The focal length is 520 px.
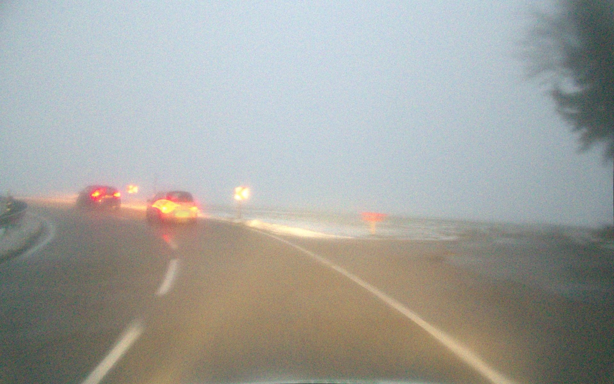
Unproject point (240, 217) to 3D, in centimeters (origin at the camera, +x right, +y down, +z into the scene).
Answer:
(-342, 132, 2492)

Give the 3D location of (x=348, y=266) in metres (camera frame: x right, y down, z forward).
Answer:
(0.77, 1.56, 10.88)

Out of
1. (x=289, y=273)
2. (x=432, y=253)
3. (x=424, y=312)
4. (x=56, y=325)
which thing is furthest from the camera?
(x=432, y=253)

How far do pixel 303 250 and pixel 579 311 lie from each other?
7.92 meters

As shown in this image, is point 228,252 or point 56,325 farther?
point 228,252

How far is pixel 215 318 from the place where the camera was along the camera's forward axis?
6800 millimetres

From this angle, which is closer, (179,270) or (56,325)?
(56,325)

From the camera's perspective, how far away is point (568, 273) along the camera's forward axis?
1051 centimetres

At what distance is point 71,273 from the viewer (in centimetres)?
1010

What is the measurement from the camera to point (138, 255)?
502 inches

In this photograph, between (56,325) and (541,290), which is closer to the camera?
(56,325)

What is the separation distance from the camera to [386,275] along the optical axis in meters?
9.78

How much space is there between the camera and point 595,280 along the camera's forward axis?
964 cm

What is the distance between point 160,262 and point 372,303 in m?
5.90

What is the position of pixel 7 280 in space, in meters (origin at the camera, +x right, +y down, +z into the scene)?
(-5.54, 1.58, 9.39)

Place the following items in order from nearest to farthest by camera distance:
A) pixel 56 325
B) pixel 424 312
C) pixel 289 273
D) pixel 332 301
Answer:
pixel 56 325
pixel 424 312
pixel 332 301
pixel 289 273

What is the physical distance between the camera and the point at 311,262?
1141cm

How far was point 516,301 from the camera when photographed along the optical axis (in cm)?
762

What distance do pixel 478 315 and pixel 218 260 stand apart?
670 cm

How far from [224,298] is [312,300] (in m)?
1.33

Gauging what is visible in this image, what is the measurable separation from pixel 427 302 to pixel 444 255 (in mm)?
5723

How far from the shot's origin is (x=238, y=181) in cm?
2490

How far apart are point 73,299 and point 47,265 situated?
3863mm
